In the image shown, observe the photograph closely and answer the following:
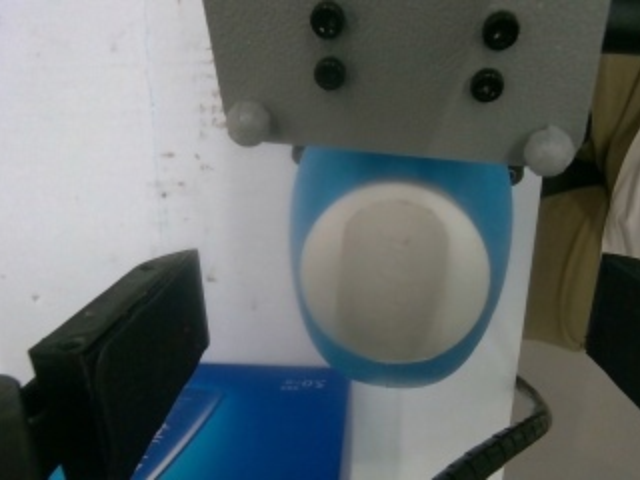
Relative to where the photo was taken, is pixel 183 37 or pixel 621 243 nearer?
pixel 183 37

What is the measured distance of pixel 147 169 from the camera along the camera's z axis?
35.3 cm

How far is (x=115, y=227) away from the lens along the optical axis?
1.201 feet

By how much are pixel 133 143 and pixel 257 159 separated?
0.099m

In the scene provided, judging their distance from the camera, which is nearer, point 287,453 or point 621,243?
point 287,453

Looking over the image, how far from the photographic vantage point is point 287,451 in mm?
273

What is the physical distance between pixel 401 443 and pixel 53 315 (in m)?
0.323

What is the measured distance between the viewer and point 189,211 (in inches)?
14.01

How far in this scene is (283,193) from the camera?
0.344 meters

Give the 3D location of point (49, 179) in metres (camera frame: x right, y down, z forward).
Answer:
(-0.217, -0.049, 0.364)

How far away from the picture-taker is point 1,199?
0.373 m

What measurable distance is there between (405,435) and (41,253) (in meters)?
0.347

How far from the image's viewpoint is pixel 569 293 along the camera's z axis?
441 mm

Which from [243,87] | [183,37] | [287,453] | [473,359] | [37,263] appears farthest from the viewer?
[37,263]

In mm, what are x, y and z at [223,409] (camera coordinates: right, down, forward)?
(-70, 122, 319)

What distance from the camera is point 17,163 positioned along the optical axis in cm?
36.5

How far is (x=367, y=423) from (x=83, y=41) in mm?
382
